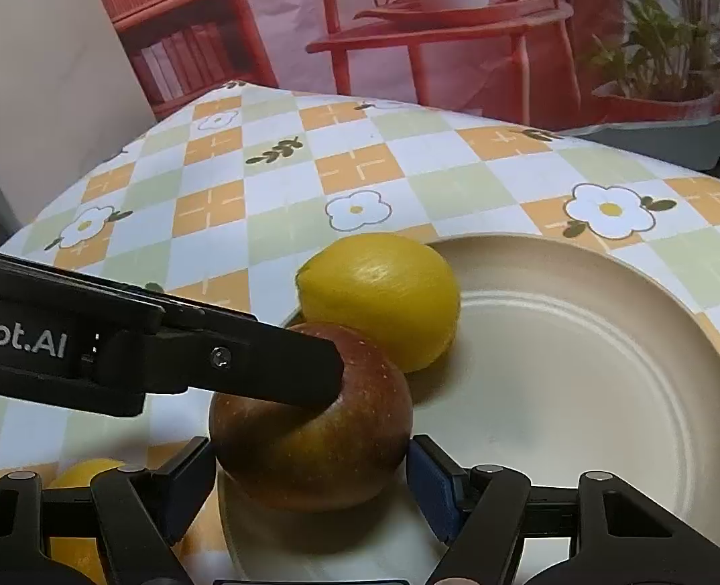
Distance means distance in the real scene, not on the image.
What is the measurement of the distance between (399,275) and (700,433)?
13.2cm

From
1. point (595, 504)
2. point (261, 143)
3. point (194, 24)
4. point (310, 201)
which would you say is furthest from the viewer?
point (194, 24)

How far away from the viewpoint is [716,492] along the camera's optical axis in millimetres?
130

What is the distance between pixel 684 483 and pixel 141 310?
0.18m

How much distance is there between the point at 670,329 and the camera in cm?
17.8

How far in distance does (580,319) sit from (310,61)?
67.9 cm

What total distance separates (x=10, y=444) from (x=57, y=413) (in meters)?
0.04

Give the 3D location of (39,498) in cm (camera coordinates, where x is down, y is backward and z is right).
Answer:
(3.6, -6.9, -5.6)

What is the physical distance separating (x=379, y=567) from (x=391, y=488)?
0.03 meters

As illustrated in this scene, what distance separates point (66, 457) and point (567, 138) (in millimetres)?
389

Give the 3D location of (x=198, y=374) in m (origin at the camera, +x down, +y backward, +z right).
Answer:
(0.017, -0.098, -0.033)

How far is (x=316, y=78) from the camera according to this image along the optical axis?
2.505 feet

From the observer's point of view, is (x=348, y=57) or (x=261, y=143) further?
(x=348, y=57)

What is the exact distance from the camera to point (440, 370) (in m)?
0.21

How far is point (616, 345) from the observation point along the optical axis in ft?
0.63

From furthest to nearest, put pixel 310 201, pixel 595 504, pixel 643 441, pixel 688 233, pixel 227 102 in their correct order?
pixel 227 102
pixel 310 201
pixel 688 233
pixel 643 441
pixel 595 504

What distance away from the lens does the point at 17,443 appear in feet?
0.73

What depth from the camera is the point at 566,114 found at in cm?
85.6

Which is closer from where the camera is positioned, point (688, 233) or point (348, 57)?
point (688, 233)

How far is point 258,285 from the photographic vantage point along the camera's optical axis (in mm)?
277

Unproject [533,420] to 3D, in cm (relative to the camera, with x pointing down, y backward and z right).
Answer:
(4.9, -18.3, 6.9)

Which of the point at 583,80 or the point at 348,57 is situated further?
the point at 583,80

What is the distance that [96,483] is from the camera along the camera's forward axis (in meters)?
0.08
